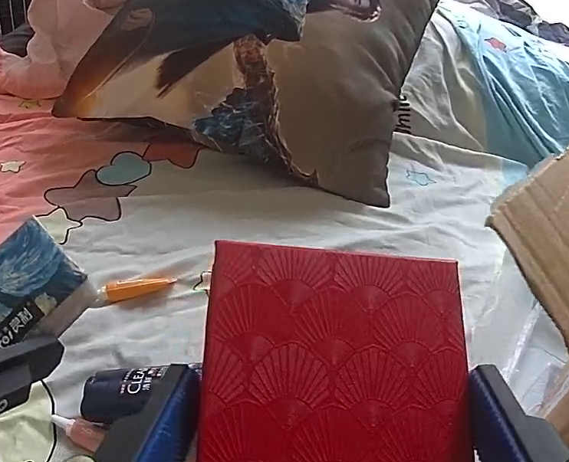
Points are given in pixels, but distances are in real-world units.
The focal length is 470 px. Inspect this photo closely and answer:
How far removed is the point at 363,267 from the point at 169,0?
1.491 feet

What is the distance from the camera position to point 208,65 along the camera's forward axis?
444 millimetres

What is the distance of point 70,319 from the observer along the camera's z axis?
0.159m

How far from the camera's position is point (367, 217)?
46.0cm

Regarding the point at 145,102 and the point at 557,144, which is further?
the point at 557,144

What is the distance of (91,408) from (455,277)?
240mm

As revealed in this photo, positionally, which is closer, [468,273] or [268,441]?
[268,441]

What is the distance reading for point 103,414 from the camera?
0.262 metres

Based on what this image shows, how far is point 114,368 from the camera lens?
31.0cm

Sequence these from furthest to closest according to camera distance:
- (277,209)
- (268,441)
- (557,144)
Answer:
(557,144), (277,209), (268,441)

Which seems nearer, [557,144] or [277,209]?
[277,209]

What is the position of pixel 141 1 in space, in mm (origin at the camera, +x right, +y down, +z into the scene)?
(-169, -263, 481)

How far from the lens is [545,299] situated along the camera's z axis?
152mm

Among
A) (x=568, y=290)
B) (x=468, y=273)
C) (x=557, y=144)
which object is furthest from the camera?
(x=557, y=144)

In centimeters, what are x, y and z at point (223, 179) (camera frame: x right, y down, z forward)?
(-6.4, -5.4, 49.0)

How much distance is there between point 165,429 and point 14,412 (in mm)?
260

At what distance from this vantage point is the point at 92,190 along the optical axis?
0.462 meters

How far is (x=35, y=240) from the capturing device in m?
0.164

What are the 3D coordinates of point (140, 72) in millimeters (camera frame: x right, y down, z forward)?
(-153, -166, 461)

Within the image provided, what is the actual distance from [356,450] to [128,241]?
0.350m

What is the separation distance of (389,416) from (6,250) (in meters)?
0.150

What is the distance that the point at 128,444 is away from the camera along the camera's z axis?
0.082 meters

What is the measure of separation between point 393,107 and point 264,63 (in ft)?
0.458
